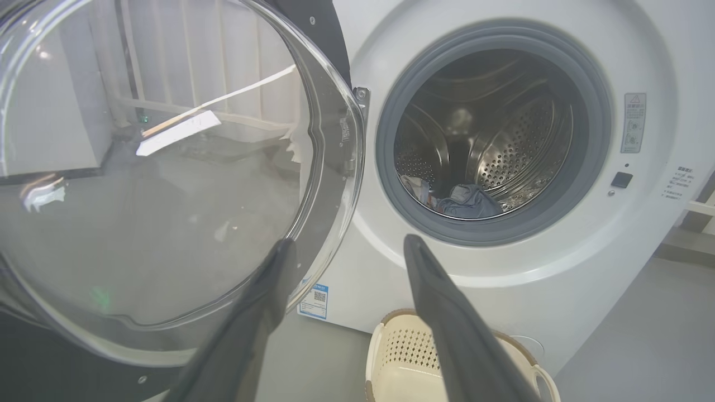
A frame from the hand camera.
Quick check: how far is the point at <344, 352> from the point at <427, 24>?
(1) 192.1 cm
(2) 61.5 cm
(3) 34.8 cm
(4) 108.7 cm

(2)

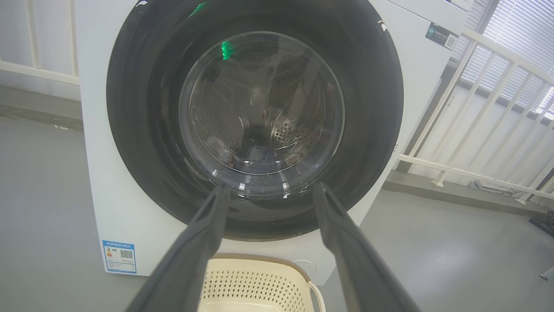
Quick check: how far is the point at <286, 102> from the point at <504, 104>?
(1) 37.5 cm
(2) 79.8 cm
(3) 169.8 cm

(3)

